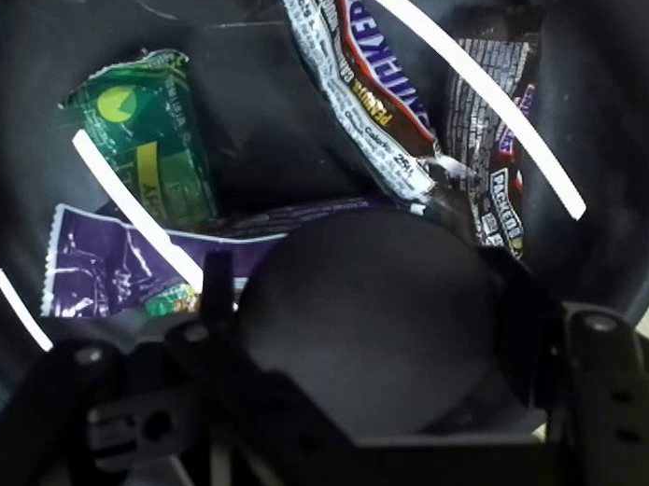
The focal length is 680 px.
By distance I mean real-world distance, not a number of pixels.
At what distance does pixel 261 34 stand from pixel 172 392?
186 millimetres

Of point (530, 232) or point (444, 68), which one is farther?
point (530, 232)

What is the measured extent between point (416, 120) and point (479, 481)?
0.193m

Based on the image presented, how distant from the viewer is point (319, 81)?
10.00 inches

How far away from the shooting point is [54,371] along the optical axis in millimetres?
107

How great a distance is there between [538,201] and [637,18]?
7.7cm

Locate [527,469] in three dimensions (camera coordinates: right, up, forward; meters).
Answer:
(0.026, -0.029, 0.094)

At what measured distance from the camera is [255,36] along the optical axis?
0.861 ft

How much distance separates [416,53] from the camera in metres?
0.276

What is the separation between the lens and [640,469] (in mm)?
85

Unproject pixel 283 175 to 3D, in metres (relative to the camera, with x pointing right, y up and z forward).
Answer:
(-0.018, 0.029, 0.288)

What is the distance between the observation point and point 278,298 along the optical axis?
0.147m

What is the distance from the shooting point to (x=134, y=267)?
228 millimetres

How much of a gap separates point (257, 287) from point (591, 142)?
0.190 m

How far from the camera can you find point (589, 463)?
3.37 inches

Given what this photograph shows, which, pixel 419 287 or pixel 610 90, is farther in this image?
pixel 610 90

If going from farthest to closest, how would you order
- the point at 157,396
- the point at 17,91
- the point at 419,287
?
the point at 17,91
the point at 419,287
the point at 157,396
